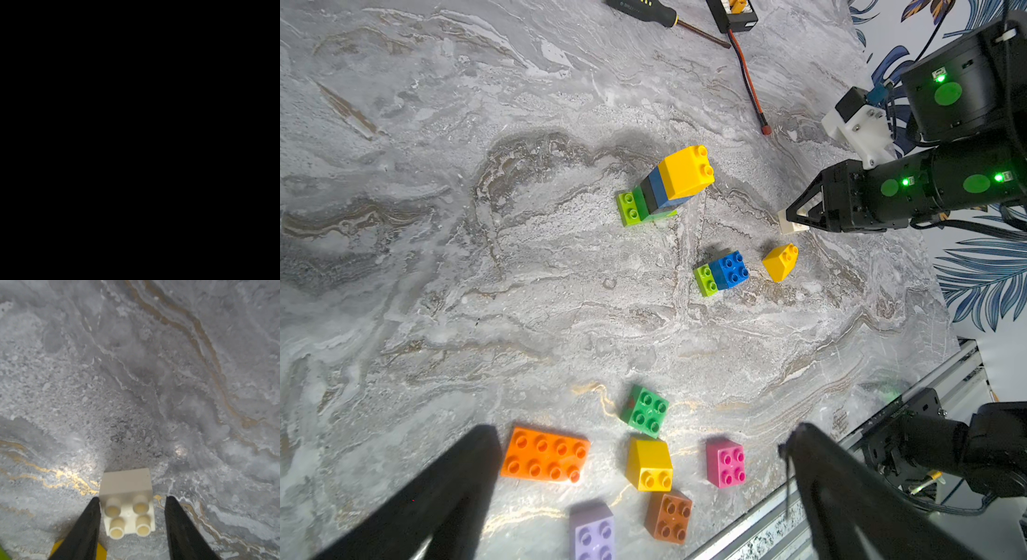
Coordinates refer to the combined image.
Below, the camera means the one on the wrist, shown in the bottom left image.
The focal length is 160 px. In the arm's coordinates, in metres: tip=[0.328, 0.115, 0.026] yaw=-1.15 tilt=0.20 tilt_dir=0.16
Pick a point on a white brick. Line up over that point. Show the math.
White brick: at (127, 505)
Where the gripper would land: (135, 506)
Offset right in the picture ≈ -0.005 m
Offset up in the picture ≈ 0.002 m
Picture right, in the arm's axes = (cos(yaw), sin(yaw)) = (cos(-1.15), sin(-1.15)) = (0.408, -0.913)
Picture up, in the arm's axes = (-sin(yaw), cos(yaw)) = (0.913, 0.408)
Move = offset right × picture right + offset up × picture up = -0.005 × (0.408, -0.913) + 0.002 × (0.913, 0.408) = (0.000, 0.005) m
Target = tip + move = (0.328, 0.115) + (0.000, 0.005) = (0.328, 0.120) m
Length of the move = √(0.000² + 0.005²) = 0.005 m
Lined up to begin with (within 0.02 m)? 0.005 < 0.02, so yes
